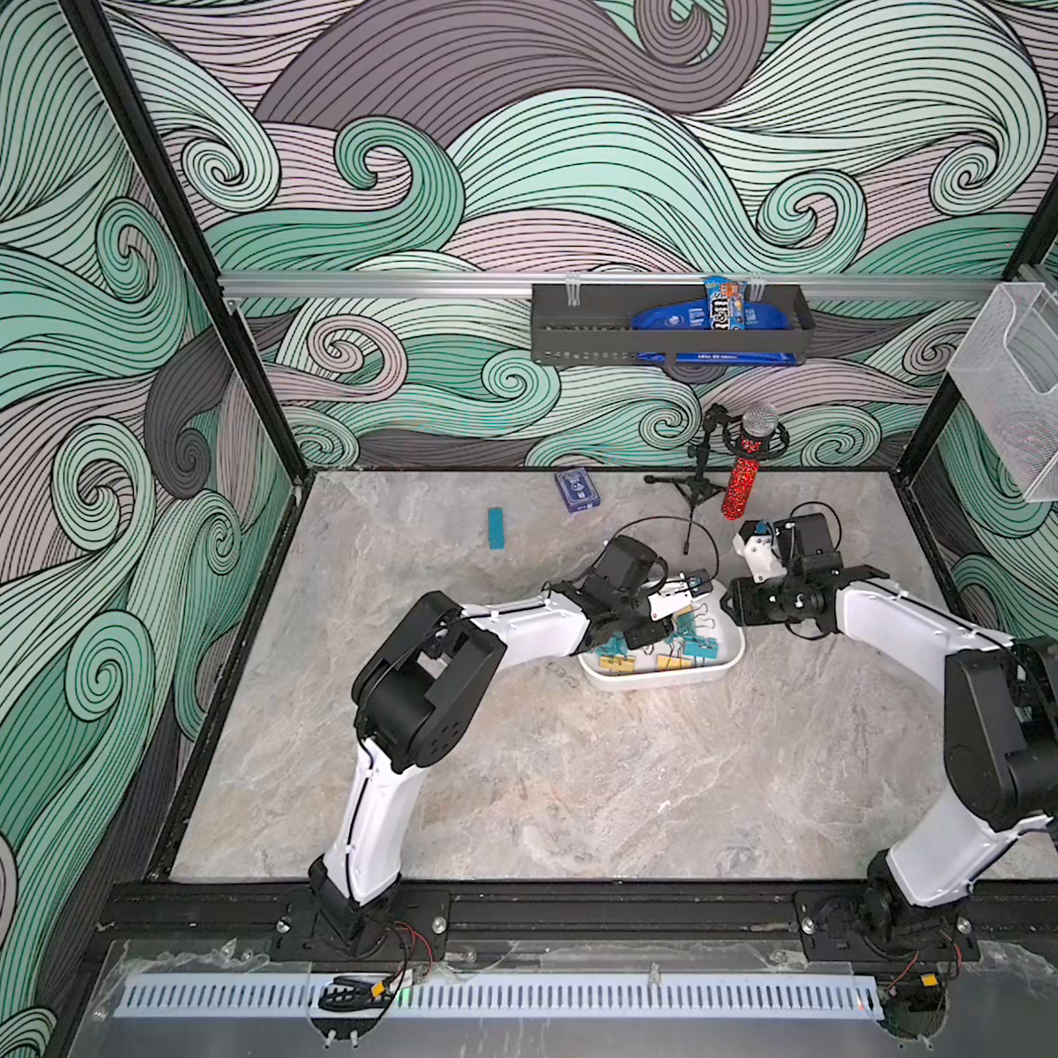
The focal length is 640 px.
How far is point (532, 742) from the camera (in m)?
0.893
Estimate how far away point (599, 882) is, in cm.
79.2
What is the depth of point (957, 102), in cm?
79.0
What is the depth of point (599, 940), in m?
0.738
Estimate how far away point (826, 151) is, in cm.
86.2
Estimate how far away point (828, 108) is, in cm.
81.7
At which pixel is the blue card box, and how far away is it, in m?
(578, 492), 1.180 m
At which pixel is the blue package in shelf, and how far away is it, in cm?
(681, 315), 94.9 cm
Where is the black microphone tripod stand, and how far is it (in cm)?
(721, 432), 97.2 cm
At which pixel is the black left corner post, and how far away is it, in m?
(89, 18), 0.714 m
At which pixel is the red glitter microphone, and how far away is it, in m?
(759, 424), 0.924 m
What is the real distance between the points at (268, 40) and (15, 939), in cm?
101.8
